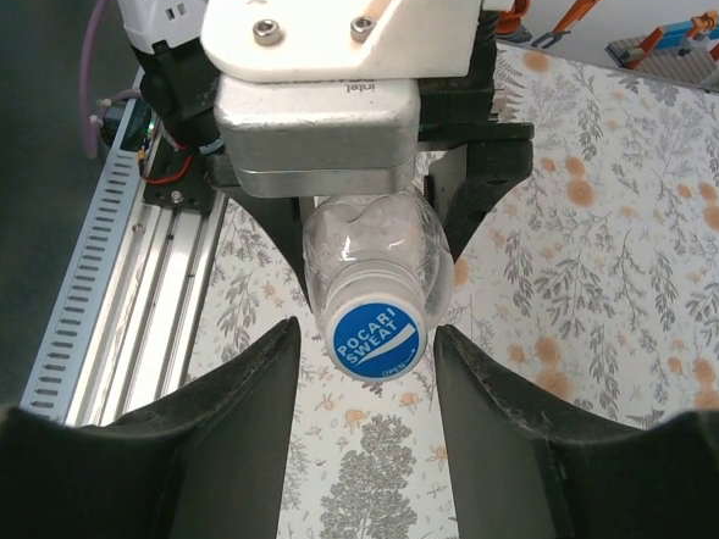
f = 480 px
The blue-topped cap @ <379, 337> is at a depth of 0.134 m.
Between the spot at <513, 171> and the spot at <352, 396>, the greater distance from the camera belongs to the spot at <352, 396>.
Given the spot at <29, 195> and the spot at <704, 173>, the farther one from the lens is the spot at <704, 173>.
Between the spot at <715, 65> and the spot at <433, 374>, the nearer to the camera turns out to be the spot at <433, 374>.
The direct distance between the blue-topped cap @ <379, 337> and the spot at <704, 173> works out to 0.737 m.
In this image, the depth of the spot at <264, 353> is roughly 0.115 m.
Going straight from the spot at <513, 171> to the spot at <352, 396> covers 0.364 m.
